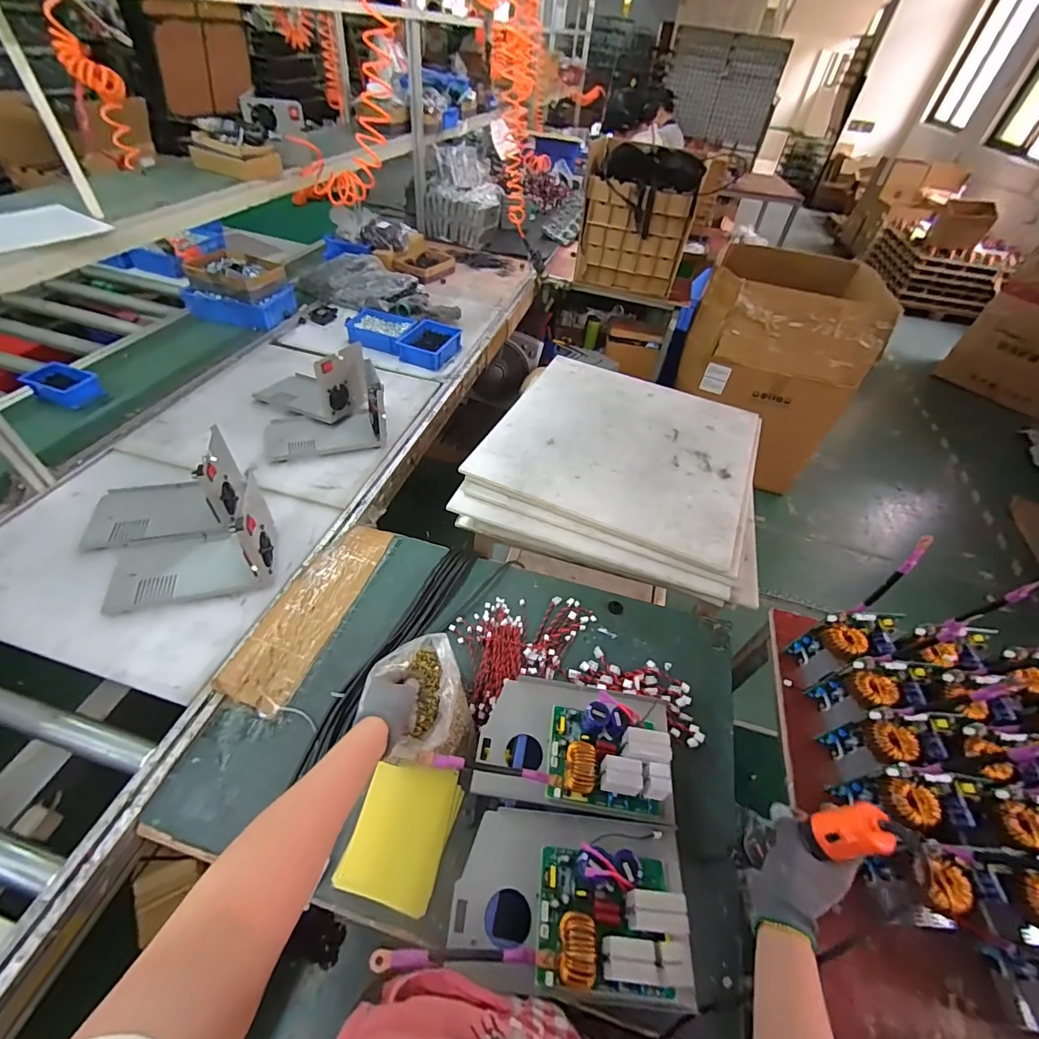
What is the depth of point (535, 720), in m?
0.60
